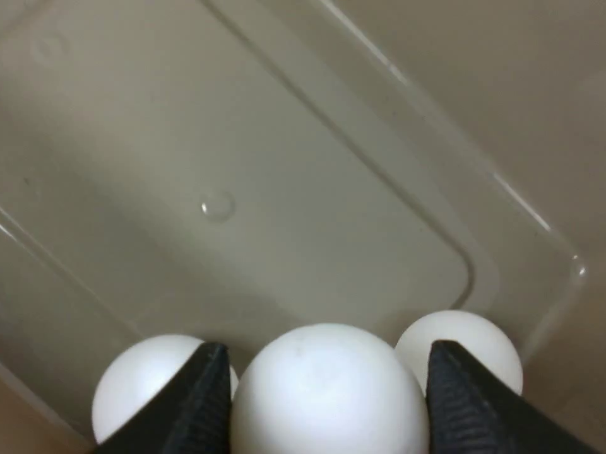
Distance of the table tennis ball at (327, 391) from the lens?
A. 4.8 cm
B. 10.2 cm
B
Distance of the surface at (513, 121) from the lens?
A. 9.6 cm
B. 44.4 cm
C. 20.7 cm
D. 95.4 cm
C
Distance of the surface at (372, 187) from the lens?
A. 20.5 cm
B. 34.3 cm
A
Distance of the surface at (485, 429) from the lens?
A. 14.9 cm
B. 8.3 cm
B
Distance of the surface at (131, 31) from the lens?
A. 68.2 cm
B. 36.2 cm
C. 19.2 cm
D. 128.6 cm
C
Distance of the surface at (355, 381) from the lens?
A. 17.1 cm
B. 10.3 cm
B
